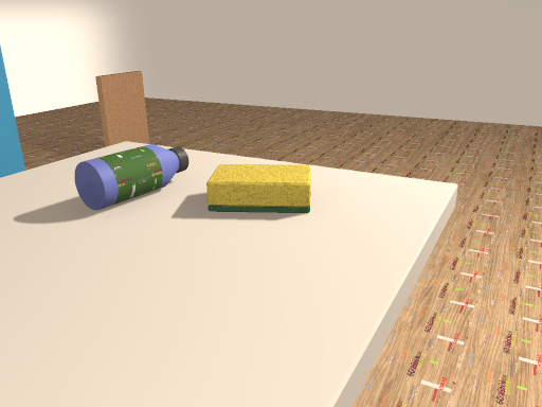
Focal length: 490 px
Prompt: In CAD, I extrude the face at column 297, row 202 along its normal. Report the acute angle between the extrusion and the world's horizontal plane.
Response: ~3°.

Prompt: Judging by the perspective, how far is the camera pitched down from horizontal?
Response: ~21°.

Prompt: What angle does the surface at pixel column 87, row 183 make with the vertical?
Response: ~0°.

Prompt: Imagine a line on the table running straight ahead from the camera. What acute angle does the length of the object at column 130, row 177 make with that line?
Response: ~37°.

